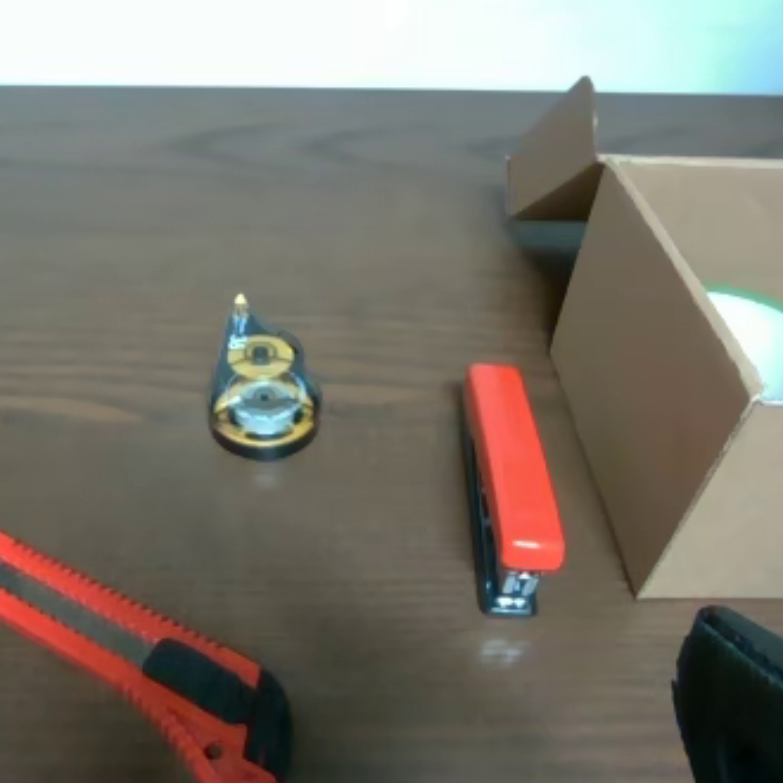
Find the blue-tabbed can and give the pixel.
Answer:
I'd need a view that shows the blue-tabbed can, and this one doesn't.
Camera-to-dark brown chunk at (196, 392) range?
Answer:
I can't see the dark brown chunk here.
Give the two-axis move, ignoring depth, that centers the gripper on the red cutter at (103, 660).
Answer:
left 2.6 inches, down 4.3 inches
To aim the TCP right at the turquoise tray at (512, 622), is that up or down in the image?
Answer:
I don't see any turquoise tray in this image.
